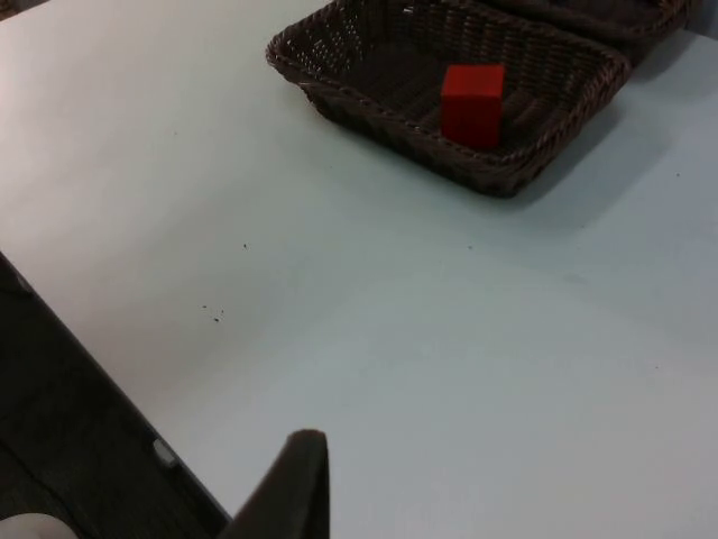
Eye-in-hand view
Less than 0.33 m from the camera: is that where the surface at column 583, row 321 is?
nope
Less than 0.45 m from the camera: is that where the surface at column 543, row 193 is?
nope
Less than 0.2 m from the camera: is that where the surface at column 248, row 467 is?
nope
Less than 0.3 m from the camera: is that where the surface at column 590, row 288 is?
nope
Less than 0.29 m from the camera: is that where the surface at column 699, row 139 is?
nope
